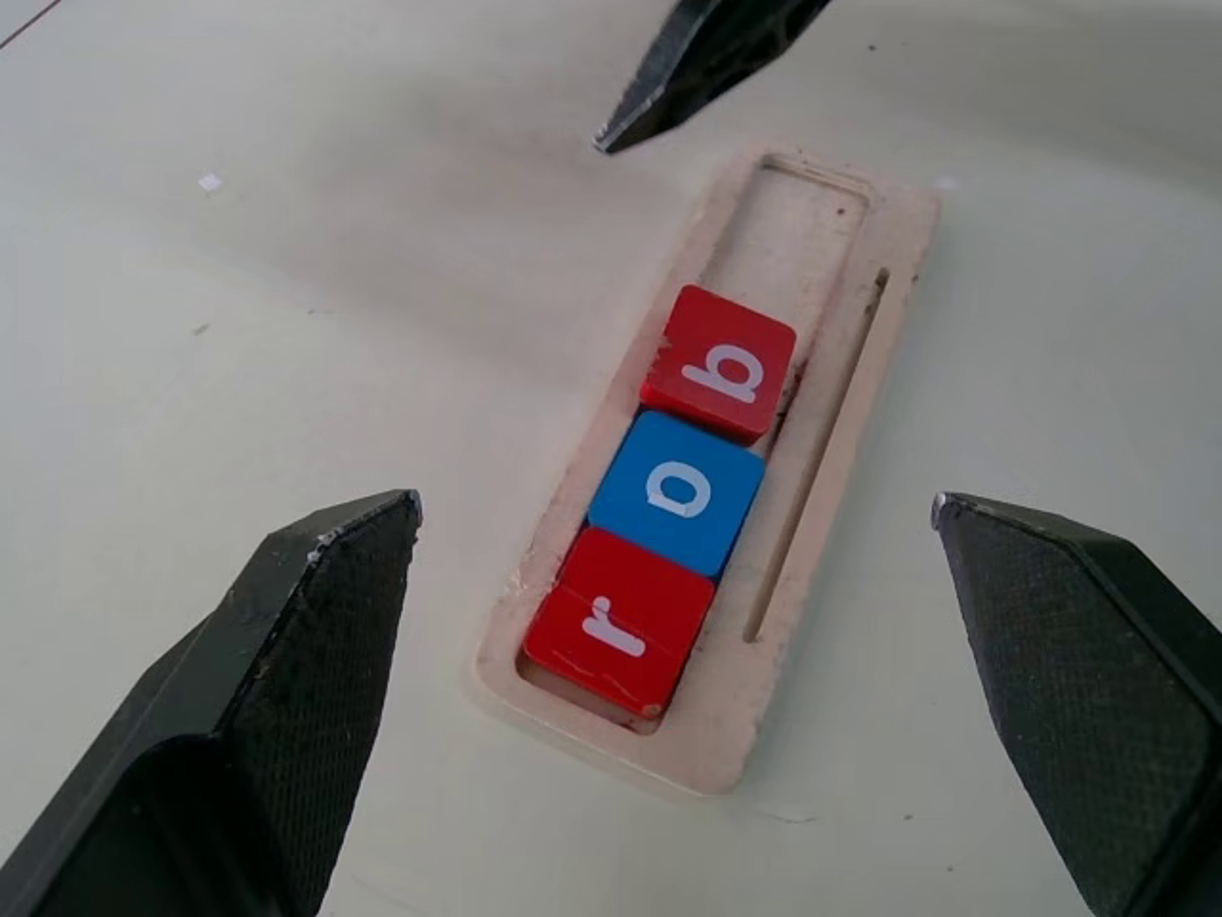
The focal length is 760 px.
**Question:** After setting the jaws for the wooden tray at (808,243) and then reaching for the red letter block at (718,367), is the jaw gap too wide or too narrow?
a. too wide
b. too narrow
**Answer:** a

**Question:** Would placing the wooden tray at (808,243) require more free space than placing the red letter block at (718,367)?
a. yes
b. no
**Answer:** a

